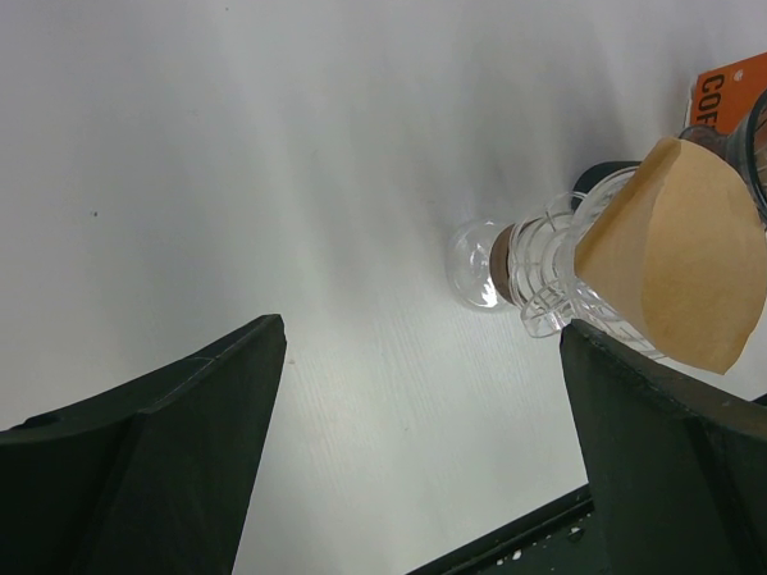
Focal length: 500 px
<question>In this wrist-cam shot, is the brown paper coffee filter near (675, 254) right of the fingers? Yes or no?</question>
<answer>Yes</answer>
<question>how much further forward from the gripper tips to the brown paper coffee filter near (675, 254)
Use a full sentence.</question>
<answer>The approach depth from the fingertips to the brown paper coffee filter near (675, 254) is about 7.6 centimetres.</answer>
